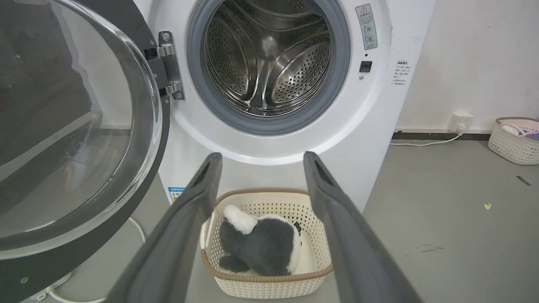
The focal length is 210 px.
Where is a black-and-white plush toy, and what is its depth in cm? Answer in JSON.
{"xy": [261, 242], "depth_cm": 48.5}
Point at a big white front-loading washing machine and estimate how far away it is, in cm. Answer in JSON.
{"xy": [257, 81], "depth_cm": 78.3}
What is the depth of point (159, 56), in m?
0.40
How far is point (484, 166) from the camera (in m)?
0.90
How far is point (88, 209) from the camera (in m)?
0.27
